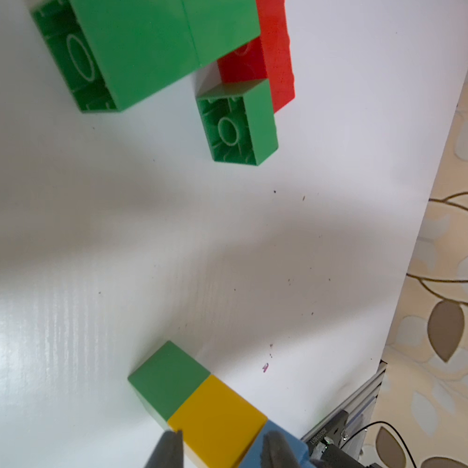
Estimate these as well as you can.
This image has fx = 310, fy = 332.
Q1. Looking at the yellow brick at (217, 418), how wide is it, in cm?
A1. 4 cm

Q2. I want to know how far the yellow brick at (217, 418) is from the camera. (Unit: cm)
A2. 14 cm

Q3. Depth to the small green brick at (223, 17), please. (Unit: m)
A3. 0.12 m

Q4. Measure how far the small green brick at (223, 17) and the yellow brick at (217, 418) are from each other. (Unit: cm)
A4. 15 cm

